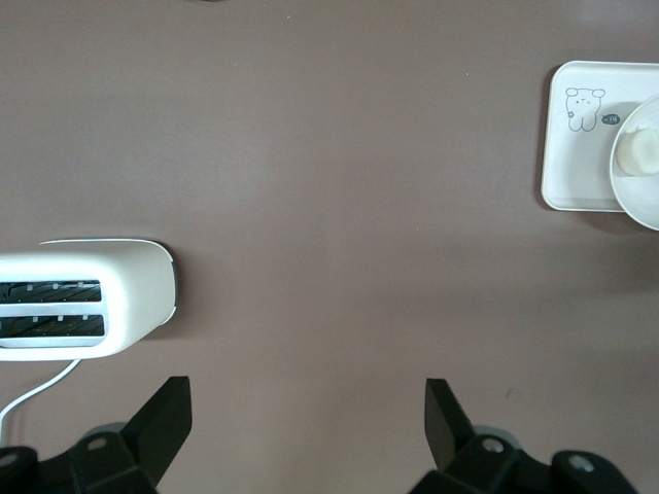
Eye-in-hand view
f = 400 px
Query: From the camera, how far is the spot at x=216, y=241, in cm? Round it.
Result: 61 centimeters
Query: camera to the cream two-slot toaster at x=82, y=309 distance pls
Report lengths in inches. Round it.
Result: 19 inches
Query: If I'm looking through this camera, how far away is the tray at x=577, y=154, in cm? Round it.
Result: 61 centimeters
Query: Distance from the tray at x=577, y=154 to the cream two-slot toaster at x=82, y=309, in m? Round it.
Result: 0.73 meters
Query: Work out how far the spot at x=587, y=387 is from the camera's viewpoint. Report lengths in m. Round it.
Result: 0.66 meters
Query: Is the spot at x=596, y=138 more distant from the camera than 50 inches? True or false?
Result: false
